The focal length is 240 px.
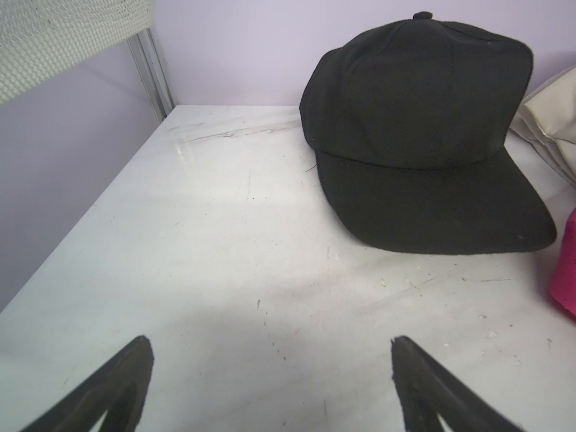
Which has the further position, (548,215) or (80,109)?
(80,109)

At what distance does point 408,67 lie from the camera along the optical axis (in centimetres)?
19.7

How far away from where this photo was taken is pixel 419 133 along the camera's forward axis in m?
0.204

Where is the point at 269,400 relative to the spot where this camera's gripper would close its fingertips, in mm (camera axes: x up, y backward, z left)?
(-53, -49, 6)

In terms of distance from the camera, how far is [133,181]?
28.5 cm

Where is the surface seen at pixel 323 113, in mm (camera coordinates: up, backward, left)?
(95, -241, -34)

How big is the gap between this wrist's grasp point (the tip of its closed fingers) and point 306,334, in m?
0.080

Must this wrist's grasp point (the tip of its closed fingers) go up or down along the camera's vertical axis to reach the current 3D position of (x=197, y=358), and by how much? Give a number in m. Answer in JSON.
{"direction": "down", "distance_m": 0.040}

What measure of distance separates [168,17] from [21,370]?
0.427m

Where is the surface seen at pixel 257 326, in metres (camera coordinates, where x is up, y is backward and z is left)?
(-0.074, -0.173, 0.022)

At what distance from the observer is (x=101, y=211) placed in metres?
0.254

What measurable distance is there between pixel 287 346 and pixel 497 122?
9.45 inches

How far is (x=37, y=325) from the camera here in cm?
17.5

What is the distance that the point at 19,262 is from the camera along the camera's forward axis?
215mm

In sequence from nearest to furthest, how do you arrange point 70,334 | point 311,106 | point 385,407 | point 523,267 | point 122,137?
1. point 385,407
2. point 70,334
3. point 523,267
4. point 311,106
5. point 122,137

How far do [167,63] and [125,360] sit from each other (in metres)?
0.456

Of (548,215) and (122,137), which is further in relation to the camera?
(122,137)

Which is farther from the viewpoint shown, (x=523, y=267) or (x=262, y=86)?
(x=262, y=86)

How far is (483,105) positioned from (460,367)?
0.180 metres

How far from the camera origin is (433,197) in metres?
0.201

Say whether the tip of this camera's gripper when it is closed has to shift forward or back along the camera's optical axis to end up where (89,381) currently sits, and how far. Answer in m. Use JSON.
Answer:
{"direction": "back", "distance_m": 0.031}

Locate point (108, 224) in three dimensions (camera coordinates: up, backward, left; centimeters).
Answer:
(-0.8, -24.2, 18.7)

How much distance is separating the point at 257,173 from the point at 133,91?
0.260m

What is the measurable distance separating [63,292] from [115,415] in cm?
17.9

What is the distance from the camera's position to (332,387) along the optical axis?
14.9cm

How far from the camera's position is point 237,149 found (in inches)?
12.54

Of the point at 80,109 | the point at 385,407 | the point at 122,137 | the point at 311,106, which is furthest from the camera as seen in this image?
the point at 122,137
